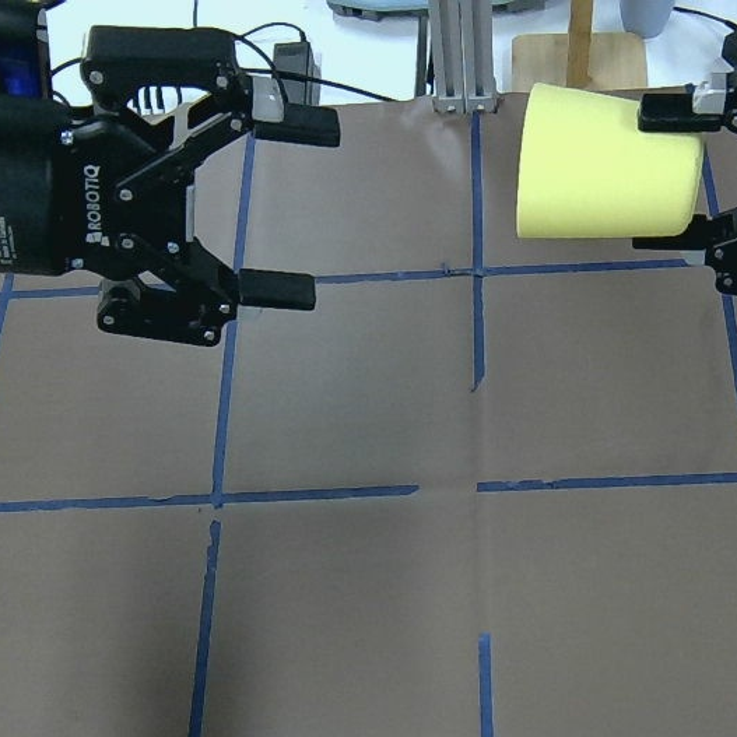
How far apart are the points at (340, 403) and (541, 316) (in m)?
0.213
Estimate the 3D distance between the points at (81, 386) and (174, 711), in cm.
34.4
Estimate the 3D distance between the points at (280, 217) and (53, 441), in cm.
32.8
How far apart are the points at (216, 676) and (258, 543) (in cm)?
12.2
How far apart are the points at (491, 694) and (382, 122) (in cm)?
64.7
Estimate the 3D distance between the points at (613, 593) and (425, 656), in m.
0.168
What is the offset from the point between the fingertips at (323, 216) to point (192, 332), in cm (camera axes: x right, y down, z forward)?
-6.9, 5.0, 2.6
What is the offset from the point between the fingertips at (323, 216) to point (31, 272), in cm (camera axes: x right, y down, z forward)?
-12.2, 3.5, -3.7
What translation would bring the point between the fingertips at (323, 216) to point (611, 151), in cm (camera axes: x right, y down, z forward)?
13.5, -2.8, -0.8
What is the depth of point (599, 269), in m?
0.980
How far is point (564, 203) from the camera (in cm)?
46.8
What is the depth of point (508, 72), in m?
1.189
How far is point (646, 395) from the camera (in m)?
0.911
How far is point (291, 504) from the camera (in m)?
0.888
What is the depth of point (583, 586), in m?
0.838
